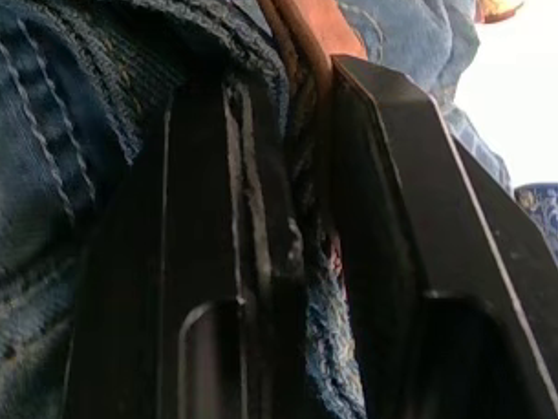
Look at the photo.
Give me the depth of the surface at (222, 70). Tell me briefly.

Maybe 9.0 cm.

Along the viewing direction, how far away is the surface at (253, 30)? Tell me briefly.

I'd say 9.0 cm.

Give me the depth of the surface at (434, 202). Tell me briefly.

6.9 cm or so.

